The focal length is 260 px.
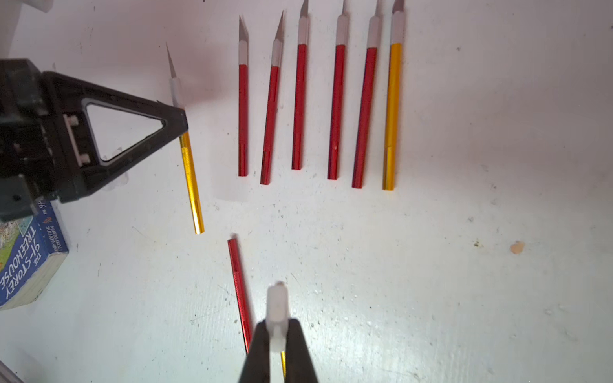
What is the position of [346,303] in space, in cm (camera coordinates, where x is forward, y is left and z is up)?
(20.9, -3.0, -8.0)

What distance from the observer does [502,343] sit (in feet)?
0.577

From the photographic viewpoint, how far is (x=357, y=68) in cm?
20.5

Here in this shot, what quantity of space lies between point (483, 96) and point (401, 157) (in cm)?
5.8

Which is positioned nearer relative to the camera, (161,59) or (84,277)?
(161,59)

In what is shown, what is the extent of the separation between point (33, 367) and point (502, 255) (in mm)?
632

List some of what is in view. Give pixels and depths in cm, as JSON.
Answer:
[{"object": "whitish protective cap", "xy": [278, 304], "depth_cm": 9.3}, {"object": "blue book", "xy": [24, 259], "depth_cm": 34.0}]

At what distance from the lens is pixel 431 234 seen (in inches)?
7.42

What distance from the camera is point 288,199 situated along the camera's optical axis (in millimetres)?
226

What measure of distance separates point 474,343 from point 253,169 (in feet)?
0.648

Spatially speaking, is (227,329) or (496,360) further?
(227,329)

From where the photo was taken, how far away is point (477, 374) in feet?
0.591

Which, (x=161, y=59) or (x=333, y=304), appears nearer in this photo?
(x=333, y=304)

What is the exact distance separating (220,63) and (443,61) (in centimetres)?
19.3

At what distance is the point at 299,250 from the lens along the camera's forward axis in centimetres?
22.3

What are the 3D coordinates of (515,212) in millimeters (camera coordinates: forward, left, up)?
(173, -125, -12)

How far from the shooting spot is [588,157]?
0.531 feet

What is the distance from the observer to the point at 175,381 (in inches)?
10.75
